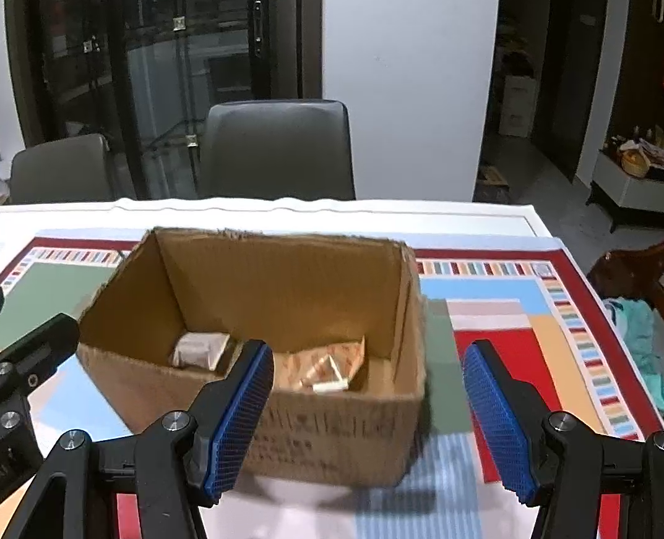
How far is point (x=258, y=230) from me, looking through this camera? Around 59.6cm.
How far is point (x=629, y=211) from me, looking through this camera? Around 176.6cm.
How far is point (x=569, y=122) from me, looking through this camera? Around 236.2cm.
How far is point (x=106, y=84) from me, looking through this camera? Around 137.0cm.
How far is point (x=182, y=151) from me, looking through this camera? Around 155.0cm.
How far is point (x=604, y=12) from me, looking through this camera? Around 157.4cm.
